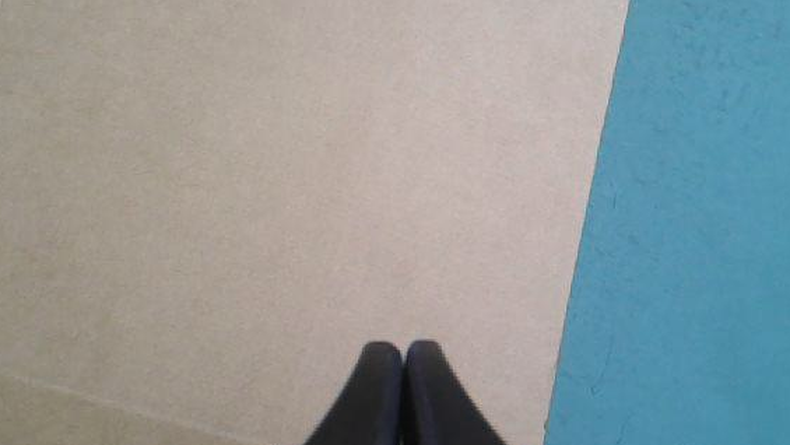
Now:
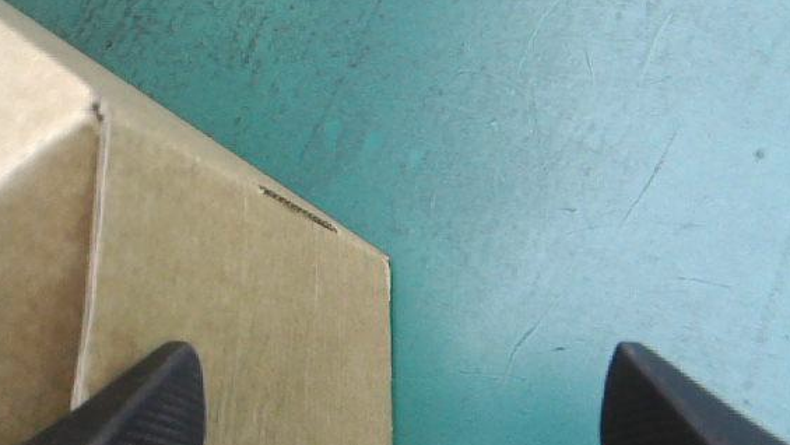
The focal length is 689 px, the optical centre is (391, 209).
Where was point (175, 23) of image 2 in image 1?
out of view
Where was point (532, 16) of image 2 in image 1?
out of view
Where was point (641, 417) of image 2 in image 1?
on the gripper
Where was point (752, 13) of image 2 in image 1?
out of view
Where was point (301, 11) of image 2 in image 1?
out of view
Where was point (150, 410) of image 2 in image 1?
on the gripper
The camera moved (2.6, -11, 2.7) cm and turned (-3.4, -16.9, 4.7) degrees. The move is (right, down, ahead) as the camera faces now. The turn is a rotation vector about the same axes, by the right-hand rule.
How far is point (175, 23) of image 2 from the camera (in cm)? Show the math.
Match in image 1: out of view, so can't triangulate
Depth ≈ 34.1 cm
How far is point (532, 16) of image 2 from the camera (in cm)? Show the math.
Match in image 1: out of view, so can't triangulate
Depth ≈ 30.2 cm
